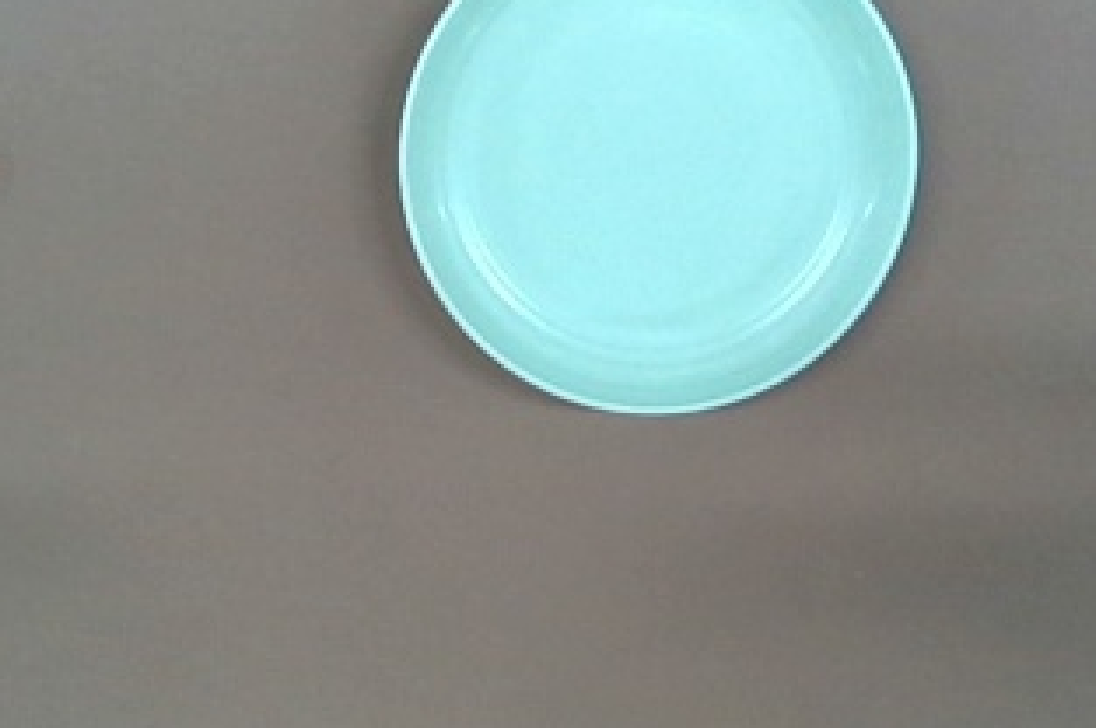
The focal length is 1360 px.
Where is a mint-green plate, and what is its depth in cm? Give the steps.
Position in the image: (660, 159)
Edges: (397, 155), (919, 155)
Apparent size = 919 - 397 = 522 px
True size: about 19.9 cm
Depth = focal length * true size / apparent size = 1360 * 19.9 / 522 = 51.8 cm
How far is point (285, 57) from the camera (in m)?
0.531
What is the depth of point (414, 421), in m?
0.563
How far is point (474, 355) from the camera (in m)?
0.557
